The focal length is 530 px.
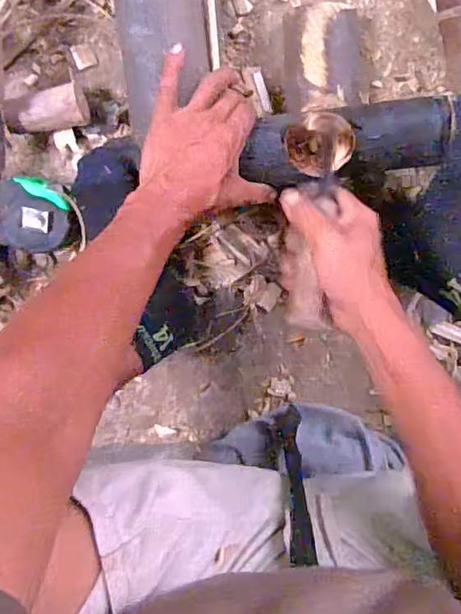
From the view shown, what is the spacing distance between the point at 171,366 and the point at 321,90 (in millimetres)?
364

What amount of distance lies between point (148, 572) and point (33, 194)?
0.371 meters

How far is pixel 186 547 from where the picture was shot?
40.9 centimetres

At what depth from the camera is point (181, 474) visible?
44.1 cm

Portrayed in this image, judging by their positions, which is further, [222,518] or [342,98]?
[342,98]

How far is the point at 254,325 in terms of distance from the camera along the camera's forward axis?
0.643 meters

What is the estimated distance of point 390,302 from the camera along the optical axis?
0.424 meters

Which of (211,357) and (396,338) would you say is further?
(211,357)

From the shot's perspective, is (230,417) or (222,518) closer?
(222,518)

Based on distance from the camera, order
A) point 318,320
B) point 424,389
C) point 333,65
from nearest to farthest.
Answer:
1. point 424,389
2. point 318,320
3. point 333,65

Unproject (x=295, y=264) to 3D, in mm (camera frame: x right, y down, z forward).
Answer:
(59, -38, 458)

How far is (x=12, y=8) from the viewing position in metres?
0.523

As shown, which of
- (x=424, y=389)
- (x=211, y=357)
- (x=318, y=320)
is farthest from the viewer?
(x=211, y=357)

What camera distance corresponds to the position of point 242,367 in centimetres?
65.5

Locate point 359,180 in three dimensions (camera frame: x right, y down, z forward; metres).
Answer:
(0.133, -0.131, 0.522)

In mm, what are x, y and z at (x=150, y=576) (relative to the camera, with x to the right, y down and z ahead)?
(-53, 182, 384)

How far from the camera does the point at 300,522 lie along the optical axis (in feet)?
1.473

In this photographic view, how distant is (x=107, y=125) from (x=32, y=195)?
11.2 centimetres

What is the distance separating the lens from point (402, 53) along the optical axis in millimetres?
570

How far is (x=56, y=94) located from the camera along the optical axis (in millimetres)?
525

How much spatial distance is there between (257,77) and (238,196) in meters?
0.165

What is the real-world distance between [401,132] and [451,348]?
11.43 inches

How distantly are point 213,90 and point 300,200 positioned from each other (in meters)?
0.135
